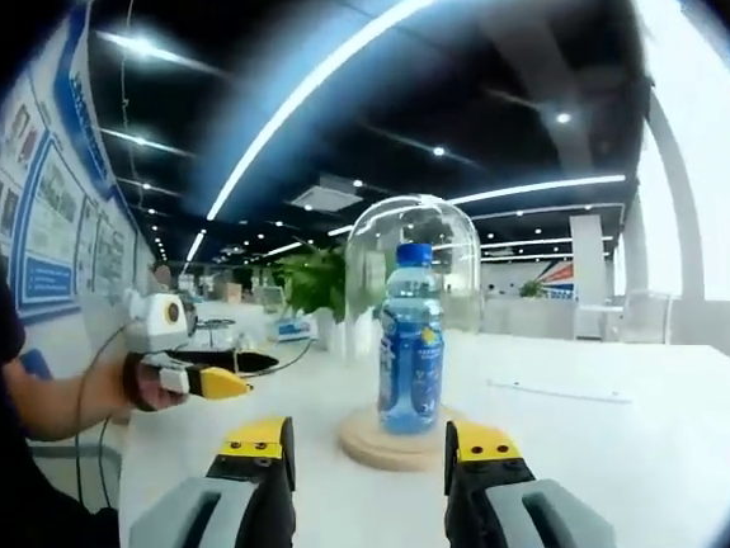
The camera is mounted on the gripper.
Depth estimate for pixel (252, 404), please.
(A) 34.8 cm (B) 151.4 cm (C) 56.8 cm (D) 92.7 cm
A
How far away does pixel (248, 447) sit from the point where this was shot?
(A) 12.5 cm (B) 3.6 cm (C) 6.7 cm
C
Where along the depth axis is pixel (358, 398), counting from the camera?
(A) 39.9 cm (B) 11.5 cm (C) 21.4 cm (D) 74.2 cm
A
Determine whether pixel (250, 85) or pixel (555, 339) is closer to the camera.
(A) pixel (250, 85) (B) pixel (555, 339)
B
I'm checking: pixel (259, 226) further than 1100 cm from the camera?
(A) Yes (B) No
B
